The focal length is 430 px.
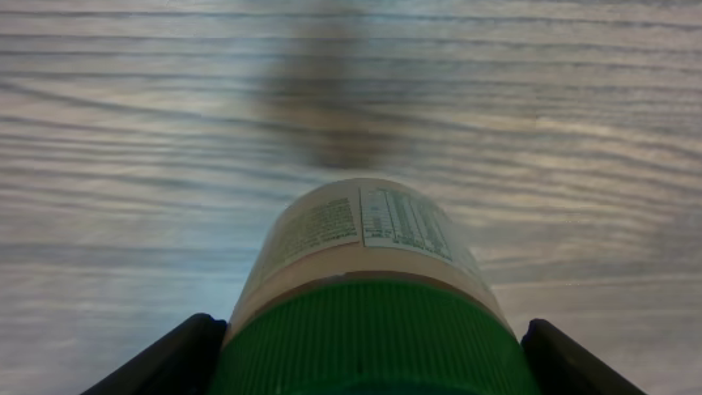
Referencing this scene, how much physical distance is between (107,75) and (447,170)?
0.148 m

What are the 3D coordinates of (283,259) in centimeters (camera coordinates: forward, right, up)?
(9.4, -1.5, -1.4)

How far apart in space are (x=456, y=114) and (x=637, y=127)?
3.54 inches

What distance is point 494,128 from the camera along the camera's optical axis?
0.624 feet

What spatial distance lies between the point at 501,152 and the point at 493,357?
0.141 meters

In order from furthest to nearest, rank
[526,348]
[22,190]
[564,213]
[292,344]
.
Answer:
[564,213] → [22,190] → [526,348] → [292,344]

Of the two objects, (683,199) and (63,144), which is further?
(683,199)

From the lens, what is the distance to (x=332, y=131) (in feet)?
0.609

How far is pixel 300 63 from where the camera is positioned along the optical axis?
17.4 cm

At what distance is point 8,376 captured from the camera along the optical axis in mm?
223

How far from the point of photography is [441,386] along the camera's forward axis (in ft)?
0.203

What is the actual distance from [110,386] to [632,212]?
0.235m

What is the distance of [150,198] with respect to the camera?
0.192 meters

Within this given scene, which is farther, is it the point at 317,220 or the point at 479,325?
the point at 317,220

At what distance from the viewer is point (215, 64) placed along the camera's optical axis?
172mm

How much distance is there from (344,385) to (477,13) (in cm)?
15.9

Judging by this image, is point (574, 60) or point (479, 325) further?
point (574, 60)

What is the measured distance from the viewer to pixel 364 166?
193 millimetres

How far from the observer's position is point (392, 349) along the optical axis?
0.065 meters

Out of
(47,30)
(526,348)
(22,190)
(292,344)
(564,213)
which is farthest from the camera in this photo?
(564,213)

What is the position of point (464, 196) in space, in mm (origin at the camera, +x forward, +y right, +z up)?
(202, 55, 0)

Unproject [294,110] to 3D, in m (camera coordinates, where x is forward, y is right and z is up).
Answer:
(0.181, -0.024, 0.037)

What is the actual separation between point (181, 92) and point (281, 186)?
0.187ft
